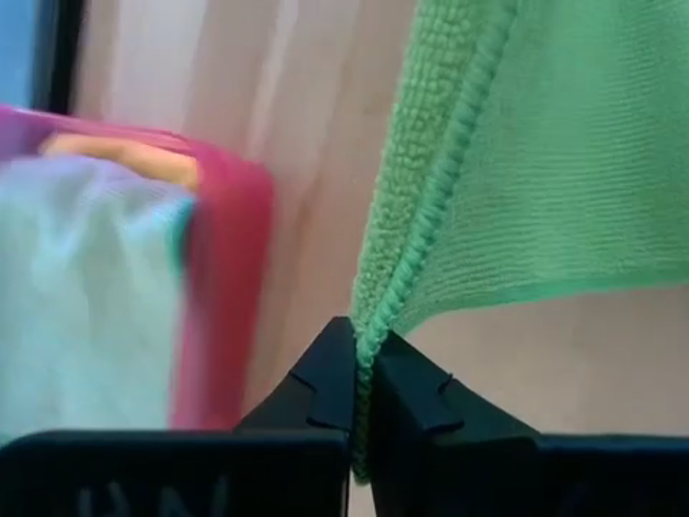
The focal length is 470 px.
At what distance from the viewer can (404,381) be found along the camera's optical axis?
2.91 inches

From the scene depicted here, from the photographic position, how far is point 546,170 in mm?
158

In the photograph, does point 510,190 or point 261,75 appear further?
point 261,75

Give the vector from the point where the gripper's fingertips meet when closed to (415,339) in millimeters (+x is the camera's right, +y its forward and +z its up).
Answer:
(30, 108, -18)

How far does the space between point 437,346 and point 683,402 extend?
0.301 ft

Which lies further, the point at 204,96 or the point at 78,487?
the point at 204,96

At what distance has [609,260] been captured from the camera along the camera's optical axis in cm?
16.7

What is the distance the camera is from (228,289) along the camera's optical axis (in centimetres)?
21.2

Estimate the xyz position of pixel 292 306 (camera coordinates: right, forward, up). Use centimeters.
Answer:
(-2.8, 24.4, -2.5)

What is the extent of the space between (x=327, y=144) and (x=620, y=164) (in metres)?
0.121

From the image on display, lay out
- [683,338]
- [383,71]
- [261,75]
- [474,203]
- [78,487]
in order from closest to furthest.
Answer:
[78,487] < [474,203] < [683,338] < [383,71] < [261,75]

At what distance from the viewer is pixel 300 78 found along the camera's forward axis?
226 mm

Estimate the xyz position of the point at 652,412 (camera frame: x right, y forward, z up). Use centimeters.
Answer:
(11.6, 18.1, -5.8)

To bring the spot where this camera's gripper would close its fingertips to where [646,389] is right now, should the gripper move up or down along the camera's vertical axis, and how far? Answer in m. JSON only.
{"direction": "down", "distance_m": 0.030}

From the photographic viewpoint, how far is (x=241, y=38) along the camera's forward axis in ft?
0.778

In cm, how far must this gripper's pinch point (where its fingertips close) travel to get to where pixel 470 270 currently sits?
5.6

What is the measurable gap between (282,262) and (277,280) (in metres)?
0.010

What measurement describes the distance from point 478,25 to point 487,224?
5.9 cm

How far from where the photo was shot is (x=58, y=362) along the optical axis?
250 mm

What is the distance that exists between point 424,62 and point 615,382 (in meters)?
0.142

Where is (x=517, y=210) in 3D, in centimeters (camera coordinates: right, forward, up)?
(5.6, 15.5, 1.6)

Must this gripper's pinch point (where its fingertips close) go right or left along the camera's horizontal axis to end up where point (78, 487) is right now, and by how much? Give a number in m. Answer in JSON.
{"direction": "left", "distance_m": 0.023}

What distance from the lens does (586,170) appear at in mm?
162

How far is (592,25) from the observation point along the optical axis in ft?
0.518

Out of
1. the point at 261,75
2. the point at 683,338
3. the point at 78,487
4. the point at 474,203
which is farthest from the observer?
the point at 261,75

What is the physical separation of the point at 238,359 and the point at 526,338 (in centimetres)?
13.8

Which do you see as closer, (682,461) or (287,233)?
(682,461)
